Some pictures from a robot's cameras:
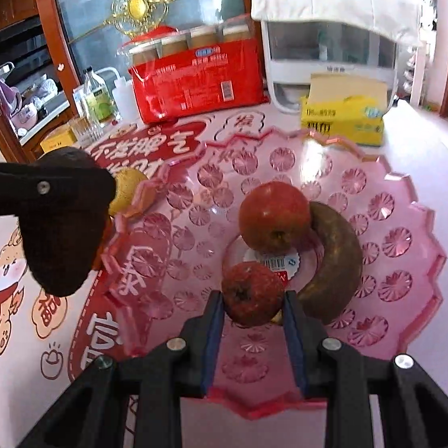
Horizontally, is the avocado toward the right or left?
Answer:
left
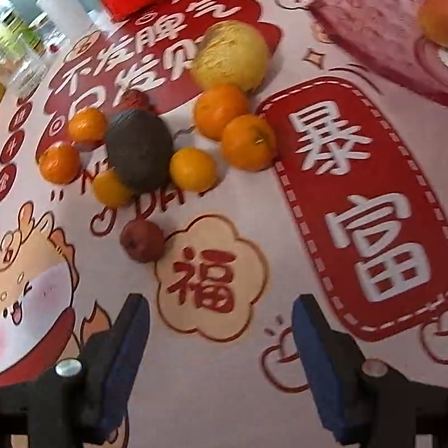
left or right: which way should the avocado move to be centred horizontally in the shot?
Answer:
right
